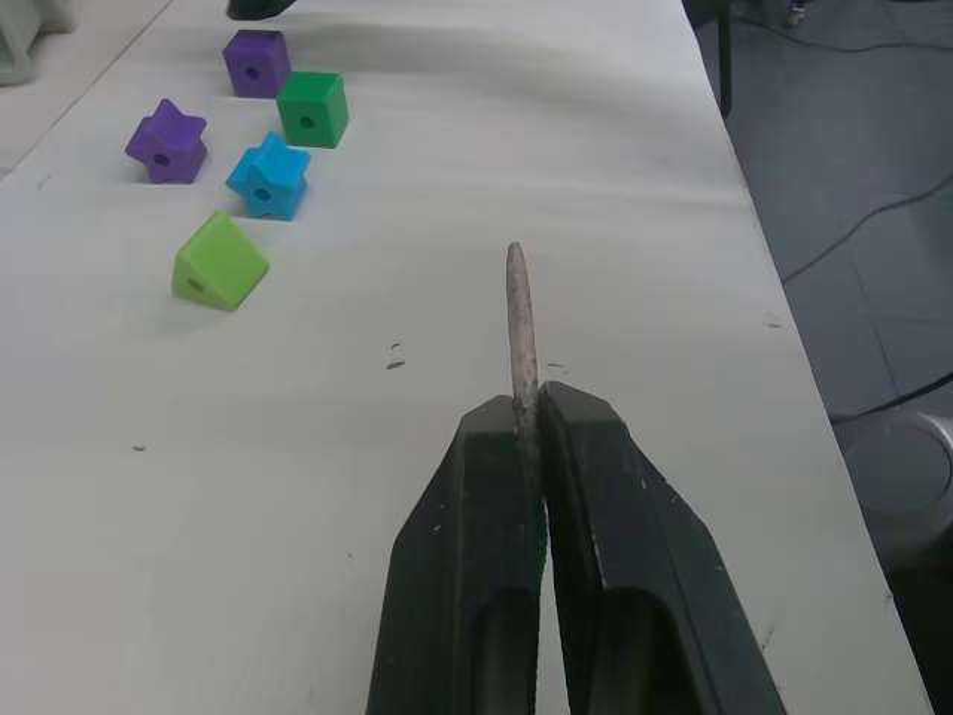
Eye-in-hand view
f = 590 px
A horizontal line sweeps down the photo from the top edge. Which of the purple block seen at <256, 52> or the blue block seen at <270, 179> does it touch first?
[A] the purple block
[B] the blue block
[A] the purple block
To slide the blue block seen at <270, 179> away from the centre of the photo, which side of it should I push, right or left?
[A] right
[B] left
[A] right
